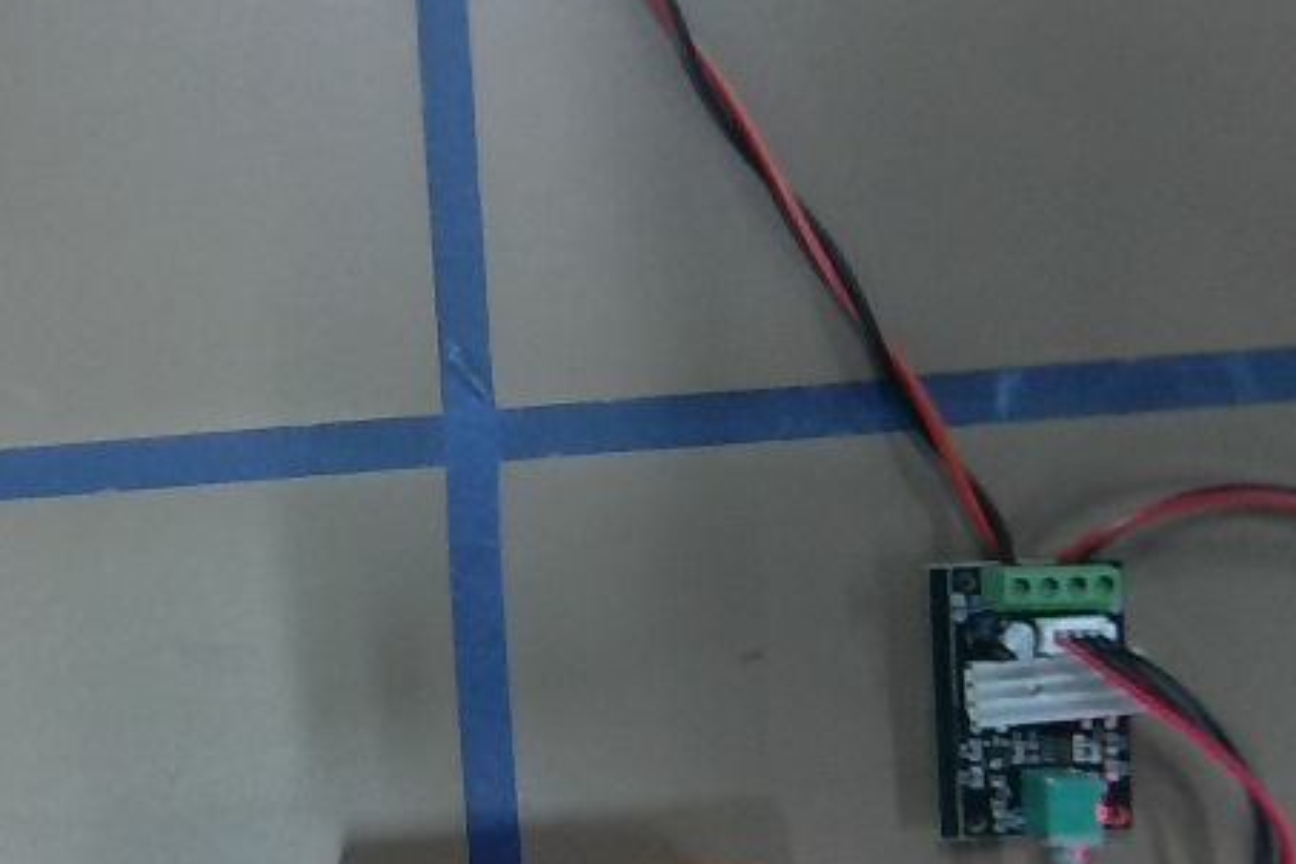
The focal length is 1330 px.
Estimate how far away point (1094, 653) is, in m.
0.231
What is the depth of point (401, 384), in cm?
25.4
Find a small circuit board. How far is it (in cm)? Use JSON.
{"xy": [1031, 722], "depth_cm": 23.5}
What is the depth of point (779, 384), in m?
0.249
